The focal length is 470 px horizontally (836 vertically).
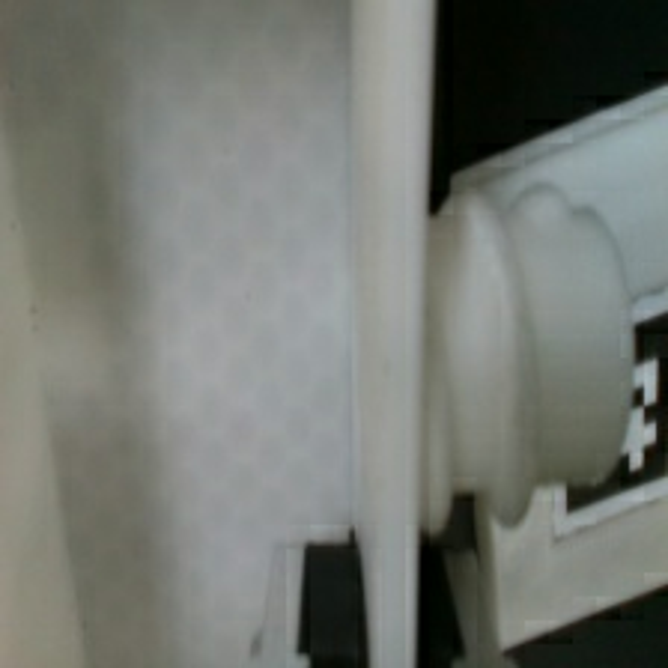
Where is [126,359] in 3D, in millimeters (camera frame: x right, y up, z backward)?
(-43, -4, -96)

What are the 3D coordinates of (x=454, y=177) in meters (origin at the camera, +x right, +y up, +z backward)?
(0.021, 0.016, -0.087)

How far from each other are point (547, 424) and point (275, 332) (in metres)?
0.052

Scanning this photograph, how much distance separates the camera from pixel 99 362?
94 mm

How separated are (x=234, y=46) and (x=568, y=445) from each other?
6.6 cm

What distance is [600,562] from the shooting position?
93 millimetres

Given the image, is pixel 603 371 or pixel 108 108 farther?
pixel 108 108

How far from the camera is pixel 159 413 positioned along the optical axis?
97 millimetres

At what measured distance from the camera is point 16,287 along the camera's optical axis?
0.271ft

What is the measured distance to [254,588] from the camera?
104 millimetres

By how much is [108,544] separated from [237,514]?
26 mm

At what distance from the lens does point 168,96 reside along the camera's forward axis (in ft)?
0.290

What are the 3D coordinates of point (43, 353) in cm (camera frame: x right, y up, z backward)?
(-5.5, -0.3, -8.8)

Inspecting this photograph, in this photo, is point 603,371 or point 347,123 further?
point 347,123

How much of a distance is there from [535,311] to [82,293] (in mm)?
84

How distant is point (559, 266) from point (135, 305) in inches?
3.11

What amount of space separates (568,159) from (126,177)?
0.270 ft

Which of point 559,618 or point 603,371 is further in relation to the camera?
point 559,618

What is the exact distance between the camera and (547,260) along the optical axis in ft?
0.214

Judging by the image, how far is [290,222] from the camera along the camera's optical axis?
0.098m

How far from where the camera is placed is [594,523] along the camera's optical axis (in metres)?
0.091
